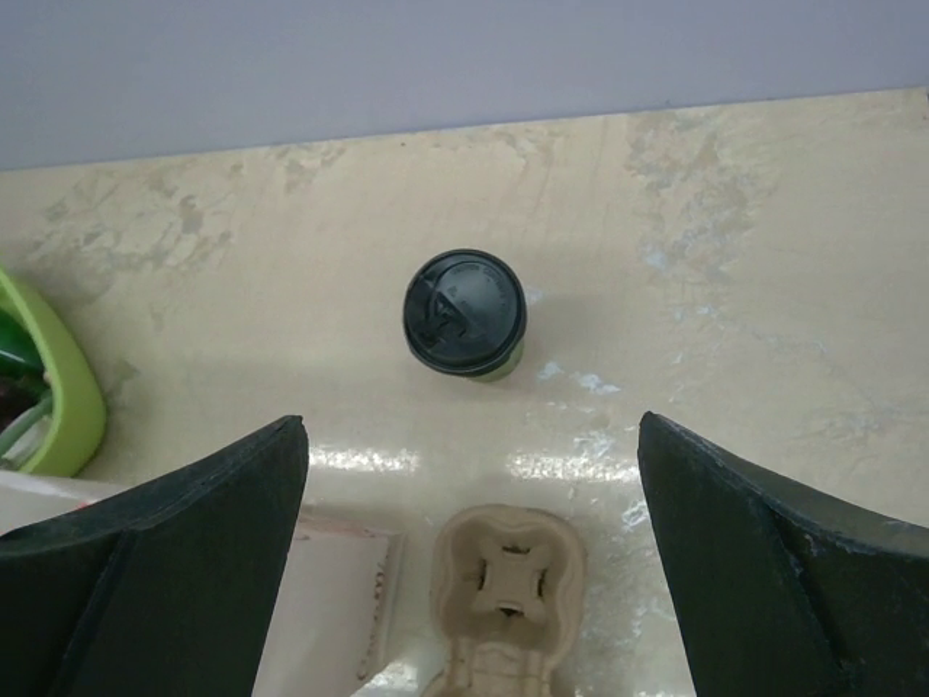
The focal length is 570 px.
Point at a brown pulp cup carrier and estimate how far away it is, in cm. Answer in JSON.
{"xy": [508, 565], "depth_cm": 42.9}
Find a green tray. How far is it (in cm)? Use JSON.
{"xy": [79, 413], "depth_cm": 50.7}
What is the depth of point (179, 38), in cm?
47.0
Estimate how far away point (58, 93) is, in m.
0.542
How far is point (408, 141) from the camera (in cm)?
57.4
